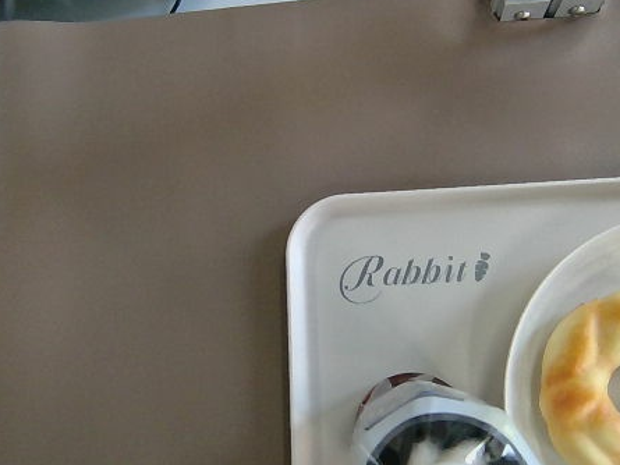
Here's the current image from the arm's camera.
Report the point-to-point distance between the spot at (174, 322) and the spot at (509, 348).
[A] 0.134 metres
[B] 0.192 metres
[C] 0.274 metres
[B]
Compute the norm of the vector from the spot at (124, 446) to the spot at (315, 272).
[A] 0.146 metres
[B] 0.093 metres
[A]
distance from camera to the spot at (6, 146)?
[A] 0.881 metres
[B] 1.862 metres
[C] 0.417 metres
[C]
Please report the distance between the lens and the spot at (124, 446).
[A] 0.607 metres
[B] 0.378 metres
[B]
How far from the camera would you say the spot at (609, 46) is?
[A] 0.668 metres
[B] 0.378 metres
[B]
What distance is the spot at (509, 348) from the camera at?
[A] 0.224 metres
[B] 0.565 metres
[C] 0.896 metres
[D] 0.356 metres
[D]
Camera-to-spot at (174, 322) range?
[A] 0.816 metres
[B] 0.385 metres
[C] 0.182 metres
[B]
